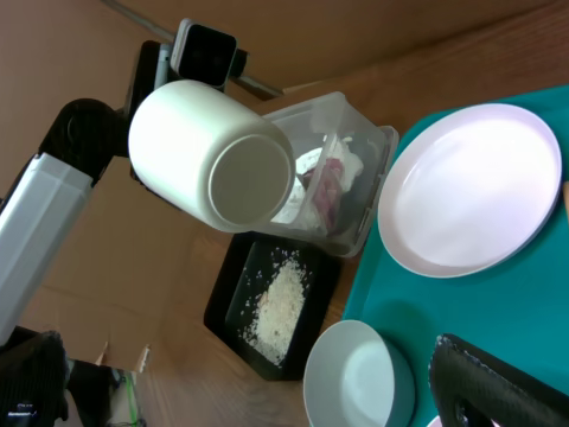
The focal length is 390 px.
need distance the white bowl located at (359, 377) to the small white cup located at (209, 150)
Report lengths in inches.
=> Around 13.5 inches
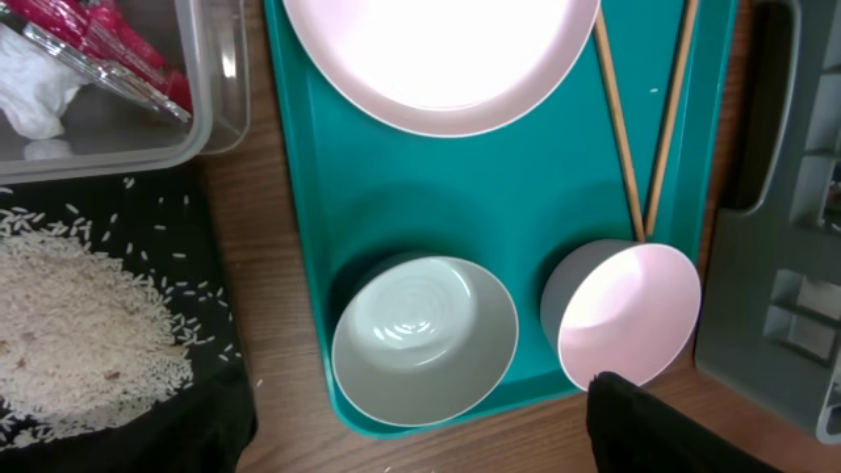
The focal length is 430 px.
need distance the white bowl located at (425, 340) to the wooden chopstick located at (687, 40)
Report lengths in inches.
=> Around 11.0 inches
